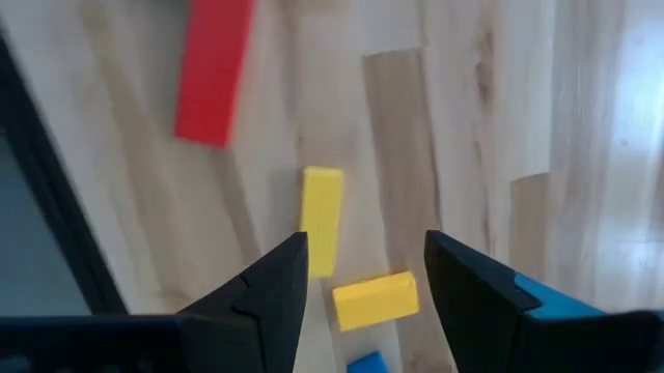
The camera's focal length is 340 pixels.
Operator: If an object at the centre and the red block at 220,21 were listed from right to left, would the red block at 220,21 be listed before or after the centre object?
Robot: after
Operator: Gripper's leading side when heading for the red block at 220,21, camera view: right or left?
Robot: left
